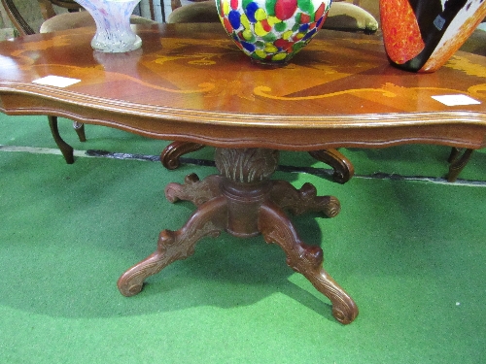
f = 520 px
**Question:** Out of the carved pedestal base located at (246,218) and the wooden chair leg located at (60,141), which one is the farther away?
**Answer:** The wooden chair leg.

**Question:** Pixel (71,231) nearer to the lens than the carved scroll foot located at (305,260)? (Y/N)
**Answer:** N.

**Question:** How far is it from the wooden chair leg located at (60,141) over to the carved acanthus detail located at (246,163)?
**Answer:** 97.1 cm.

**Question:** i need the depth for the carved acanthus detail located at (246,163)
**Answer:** 152.4 cm.

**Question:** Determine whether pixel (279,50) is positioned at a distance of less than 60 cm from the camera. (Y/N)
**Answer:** N.

